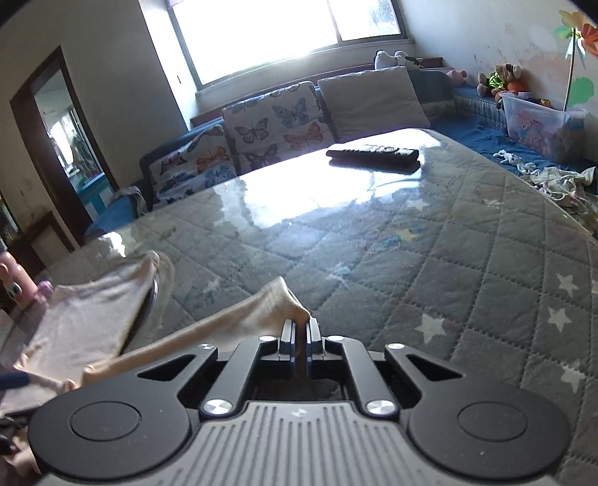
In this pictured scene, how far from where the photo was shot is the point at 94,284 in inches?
14.50

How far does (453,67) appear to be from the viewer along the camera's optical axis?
151.8cm

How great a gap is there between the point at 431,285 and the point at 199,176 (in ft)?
5.46

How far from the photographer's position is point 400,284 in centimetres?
20.2

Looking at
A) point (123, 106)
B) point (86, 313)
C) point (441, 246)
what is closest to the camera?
point (441, 246)

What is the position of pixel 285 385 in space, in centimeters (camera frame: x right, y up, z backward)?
(-0.8, -7.2, -14.7)

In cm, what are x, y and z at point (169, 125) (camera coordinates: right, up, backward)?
(-96.3, 98.8, -172.1)

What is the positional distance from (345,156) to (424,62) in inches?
79.85

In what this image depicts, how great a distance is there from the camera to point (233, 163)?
5.480ft

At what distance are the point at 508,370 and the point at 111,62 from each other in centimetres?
248.4

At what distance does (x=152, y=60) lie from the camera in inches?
55.12

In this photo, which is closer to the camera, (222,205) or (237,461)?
(237,461)

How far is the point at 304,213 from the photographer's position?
33.1 cm

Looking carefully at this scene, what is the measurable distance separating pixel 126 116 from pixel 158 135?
33.2 centimetres

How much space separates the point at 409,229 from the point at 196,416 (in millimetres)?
242

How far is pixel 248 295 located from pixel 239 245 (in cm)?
9.2

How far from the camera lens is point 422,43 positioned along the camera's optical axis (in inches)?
68.63

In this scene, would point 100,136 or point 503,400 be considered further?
point 100,136

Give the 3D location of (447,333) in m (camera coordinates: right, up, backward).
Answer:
(0.095, -0.048, -0.155)

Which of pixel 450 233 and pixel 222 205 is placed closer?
pixel 450 233

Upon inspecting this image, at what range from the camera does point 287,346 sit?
9.6cm

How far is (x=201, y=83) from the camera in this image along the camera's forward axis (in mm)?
2150

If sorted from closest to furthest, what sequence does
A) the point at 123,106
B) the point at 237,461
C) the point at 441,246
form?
the point at 237,461, the point at 441,246, the point at 123,106
